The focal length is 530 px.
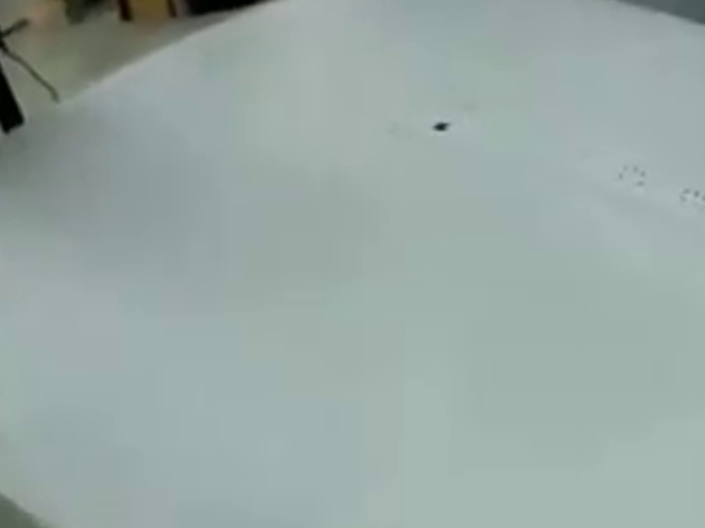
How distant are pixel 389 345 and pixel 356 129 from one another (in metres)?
0.206

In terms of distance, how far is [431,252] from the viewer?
0.255 metres

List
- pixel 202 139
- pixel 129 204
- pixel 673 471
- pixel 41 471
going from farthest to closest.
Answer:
pixel 202 139, pixel 129 204, pixel 41 471, pixel 673 471

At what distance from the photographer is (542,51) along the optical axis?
19.52 inches

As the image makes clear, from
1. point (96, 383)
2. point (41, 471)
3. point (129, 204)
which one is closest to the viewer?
point (41, 471)

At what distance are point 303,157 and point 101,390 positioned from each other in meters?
0.201

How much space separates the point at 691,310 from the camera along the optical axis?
20.9 cm

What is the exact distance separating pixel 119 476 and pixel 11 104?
65.1 cm

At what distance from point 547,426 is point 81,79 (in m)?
3.948

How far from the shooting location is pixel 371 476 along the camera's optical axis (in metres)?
0.168

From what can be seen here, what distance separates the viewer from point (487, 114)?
37.5 centimetres

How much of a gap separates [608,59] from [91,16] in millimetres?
5783

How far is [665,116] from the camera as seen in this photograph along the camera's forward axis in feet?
1.211

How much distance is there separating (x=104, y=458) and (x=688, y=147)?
408 millimetres

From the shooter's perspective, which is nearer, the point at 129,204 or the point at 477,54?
the point at 129,204

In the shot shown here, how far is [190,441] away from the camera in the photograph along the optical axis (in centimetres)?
18.6

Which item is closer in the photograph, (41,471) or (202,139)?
(41,471)

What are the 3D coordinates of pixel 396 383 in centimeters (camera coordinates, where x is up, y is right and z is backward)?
(-4.5, 1.7, -19.7)

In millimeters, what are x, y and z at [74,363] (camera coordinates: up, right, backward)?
(-43, -132, -226)

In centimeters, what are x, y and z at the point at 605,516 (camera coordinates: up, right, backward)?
(-7.8, 8.4, -14.4)

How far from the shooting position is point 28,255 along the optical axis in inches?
12.22

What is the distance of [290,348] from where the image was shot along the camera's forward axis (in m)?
0.218

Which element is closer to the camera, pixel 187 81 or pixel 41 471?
pixel 41 471
